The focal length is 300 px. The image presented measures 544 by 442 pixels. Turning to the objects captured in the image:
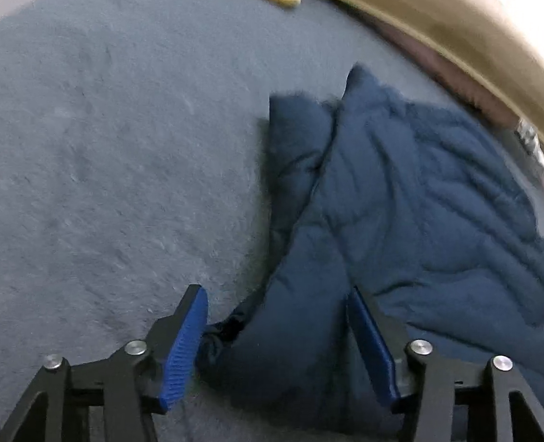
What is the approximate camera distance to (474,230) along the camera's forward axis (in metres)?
0.195

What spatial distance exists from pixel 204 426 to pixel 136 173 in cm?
16.1

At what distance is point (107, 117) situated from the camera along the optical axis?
0.193 m

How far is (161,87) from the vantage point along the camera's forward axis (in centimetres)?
22.8

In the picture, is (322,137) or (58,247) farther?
(322,137)

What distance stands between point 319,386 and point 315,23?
54.1 centimetres

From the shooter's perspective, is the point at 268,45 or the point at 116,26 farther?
the point at 268,45

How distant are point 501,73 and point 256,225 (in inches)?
27.65

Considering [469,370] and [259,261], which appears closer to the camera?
[469,370]

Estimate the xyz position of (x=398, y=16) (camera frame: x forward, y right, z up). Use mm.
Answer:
(477, 271, 438)

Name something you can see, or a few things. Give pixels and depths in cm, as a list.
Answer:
- grey blanket [85, 154]: 17.3 cm
- navy puffer jacket [411, 230]: 16.6 cm

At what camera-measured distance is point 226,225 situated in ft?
0.626

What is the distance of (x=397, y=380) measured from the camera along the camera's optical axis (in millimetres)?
67

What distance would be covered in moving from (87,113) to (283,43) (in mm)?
275

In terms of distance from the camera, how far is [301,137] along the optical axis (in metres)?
0.195

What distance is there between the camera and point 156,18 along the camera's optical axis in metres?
0.277

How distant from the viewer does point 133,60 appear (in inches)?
9.08

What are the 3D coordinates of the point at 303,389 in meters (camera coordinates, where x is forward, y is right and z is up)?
(0.122, 0.015, -0.079)
